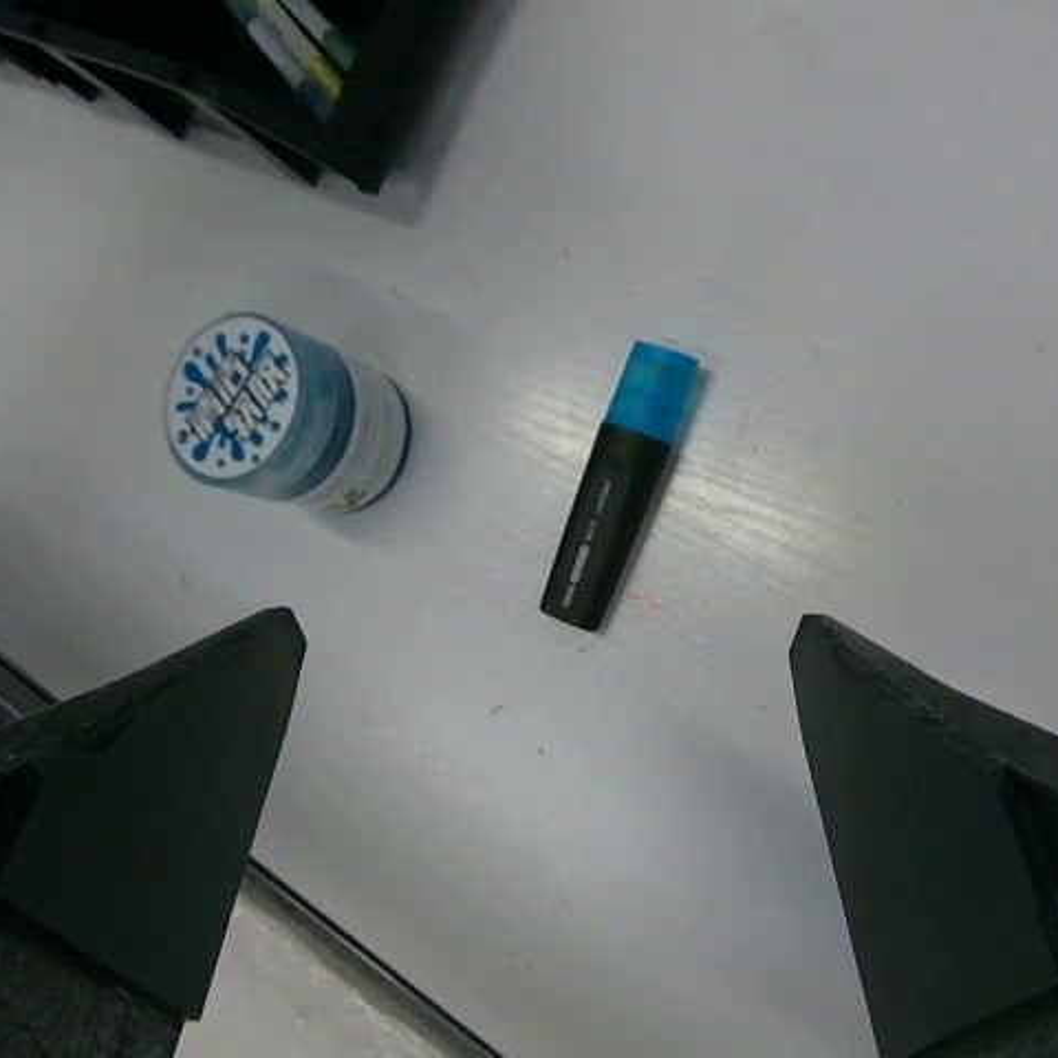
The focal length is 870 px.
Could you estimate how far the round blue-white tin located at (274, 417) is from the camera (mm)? 295 mm
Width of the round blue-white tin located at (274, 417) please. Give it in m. 0.059 m
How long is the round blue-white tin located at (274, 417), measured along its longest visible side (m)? 0.090 m
